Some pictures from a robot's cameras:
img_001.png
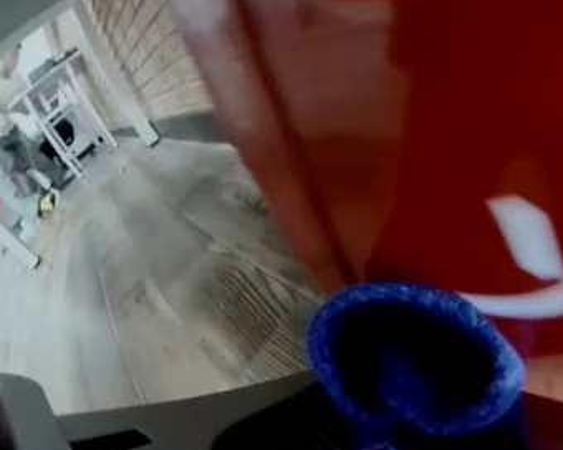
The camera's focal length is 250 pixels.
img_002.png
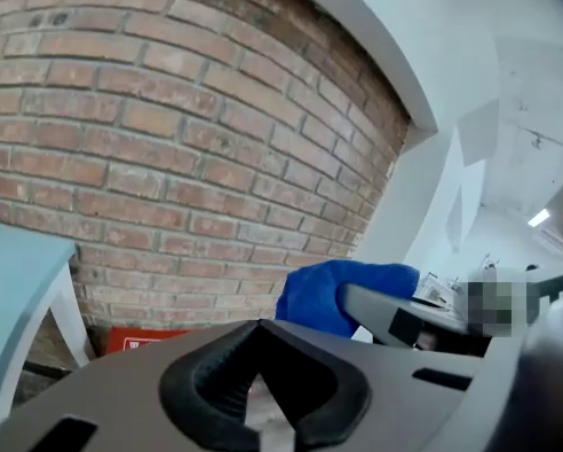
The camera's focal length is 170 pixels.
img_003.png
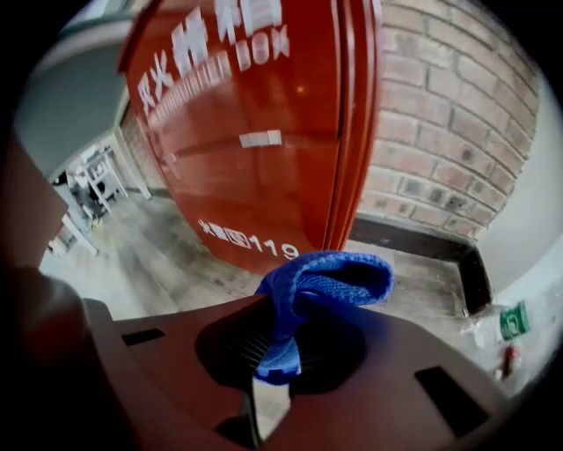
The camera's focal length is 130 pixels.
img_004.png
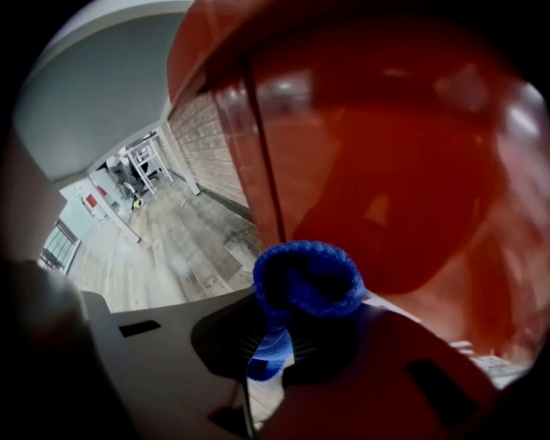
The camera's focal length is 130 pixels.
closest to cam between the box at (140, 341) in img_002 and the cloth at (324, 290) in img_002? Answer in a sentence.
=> It looks like the cloth is nearer.
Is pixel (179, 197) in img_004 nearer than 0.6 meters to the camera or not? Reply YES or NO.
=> NO
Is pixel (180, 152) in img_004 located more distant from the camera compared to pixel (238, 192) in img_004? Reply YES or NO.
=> YES
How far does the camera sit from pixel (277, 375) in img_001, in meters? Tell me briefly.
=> Close to 0.197 meters.
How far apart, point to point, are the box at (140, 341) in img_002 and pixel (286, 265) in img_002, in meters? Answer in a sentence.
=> It comes to 0.474 meters.
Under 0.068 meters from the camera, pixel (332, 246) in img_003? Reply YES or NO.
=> NO
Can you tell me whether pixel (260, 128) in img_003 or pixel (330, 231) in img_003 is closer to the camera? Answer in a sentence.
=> Pixel (260, 128) in img_003 is the nearer one.
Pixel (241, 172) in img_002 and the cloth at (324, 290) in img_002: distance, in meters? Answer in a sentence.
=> I'd say 0.313 meters.
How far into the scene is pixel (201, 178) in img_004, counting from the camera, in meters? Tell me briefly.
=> About 0.914 meters.
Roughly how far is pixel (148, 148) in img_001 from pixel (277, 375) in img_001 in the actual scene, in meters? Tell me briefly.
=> Just about 1.201 meters.
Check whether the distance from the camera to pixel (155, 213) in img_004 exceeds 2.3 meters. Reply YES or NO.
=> NO
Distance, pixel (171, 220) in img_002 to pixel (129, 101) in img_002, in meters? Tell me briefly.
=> 0.249 meters or so.
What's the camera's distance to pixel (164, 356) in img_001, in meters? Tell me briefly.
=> Roughly 0.274 meters from the viewpoint.
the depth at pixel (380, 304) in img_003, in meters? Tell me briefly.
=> Around 0.252 meters.
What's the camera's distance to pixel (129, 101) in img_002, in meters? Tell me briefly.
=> Approximately 0.206 meters.
